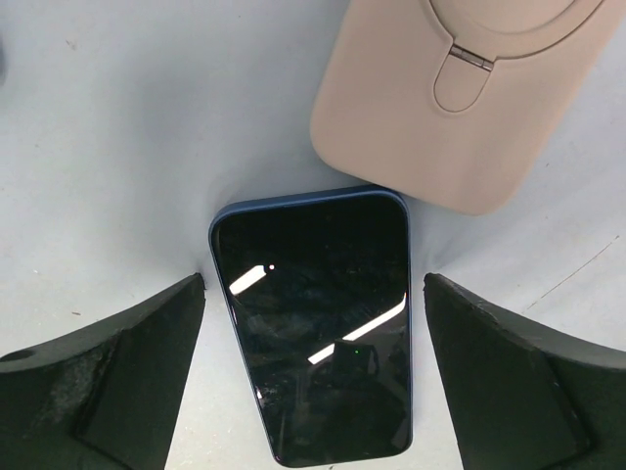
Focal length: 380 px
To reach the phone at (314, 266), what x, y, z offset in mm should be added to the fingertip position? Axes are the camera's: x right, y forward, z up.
(1, -11, 7)
